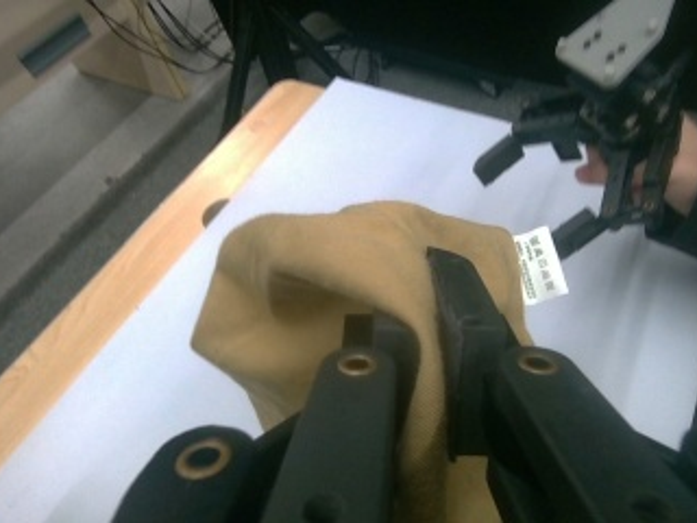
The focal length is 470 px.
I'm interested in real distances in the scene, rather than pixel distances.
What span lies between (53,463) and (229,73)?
5.116ft

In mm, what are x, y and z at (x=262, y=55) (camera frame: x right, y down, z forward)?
(-270, -651, 1504)

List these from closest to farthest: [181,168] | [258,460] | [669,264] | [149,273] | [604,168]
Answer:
[258,460] → [604,168] → [669,264] → [149,273] → [181,168]

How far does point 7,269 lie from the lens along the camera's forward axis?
4.478 ft

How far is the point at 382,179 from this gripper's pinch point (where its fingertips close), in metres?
0.439

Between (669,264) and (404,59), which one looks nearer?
(669,264)

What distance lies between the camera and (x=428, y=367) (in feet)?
0.271

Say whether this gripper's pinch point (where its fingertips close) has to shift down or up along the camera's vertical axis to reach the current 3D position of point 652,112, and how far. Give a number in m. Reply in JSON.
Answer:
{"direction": "up", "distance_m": 0.100}

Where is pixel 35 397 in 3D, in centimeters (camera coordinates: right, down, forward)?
(-30.9, 13.5, 47.8)

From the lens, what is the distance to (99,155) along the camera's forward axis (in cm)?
157.8

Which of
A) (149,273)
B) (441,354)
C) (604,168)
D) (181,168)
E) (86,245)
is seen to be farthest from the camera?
(181,168)

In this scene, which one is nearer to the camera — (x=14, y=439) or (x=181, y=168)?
(x=14, y=439)

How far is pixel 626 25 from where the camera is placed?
0.278 m

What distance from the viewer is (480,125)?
56.2 cm

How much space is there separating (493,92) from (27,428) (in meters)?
1.482

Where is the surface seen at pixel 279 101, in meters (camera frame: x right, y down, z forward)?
(-0.095, -0.224, 0.665)

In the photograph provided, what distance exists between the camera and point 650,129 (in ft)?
0.957

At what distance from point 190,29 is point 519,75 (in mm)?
1133

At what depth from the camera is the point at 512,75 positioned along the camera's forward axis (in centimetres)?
137.3

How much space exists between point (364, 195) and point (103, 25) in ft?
4.116

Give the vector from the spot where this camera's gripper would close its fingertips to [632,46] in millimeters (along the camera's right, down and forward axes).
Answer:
(153, -134, 156)

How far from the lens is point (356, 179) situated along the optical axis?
54.6 centimetres

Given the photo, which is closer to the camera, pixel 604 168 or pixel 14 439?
pixel 604 168

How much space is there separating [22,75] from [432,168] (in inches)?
48.56

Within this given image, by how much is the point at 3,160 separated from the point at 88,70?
1.522ft

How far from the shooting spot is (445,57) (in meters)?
1.451

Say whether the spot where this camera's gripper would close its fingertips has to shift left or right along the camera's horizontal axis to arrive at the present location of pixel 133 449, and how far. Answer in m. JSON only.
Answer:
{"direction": "left", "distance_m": 0.200}
